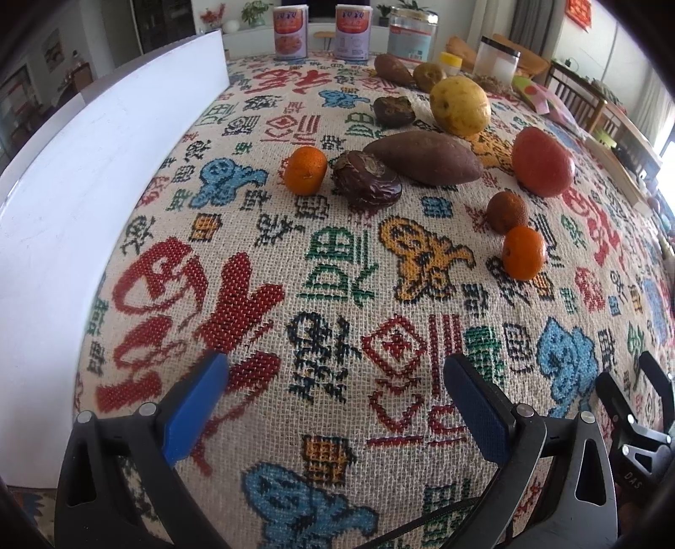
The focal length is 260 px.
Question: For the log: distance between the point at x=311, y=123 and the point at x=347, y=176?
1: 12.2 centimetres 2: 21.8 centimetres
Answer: 1: 12.2 centimetres

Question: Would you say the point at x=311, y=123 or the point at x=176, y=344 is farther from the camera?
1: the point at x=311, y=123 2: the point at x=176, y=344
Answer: 1: the point at x=311, y=123

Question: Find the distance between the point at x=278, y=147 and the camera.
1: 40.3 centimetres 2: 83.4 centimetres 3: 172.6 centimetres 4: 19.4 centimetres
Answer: 4: 19.4 centimetres

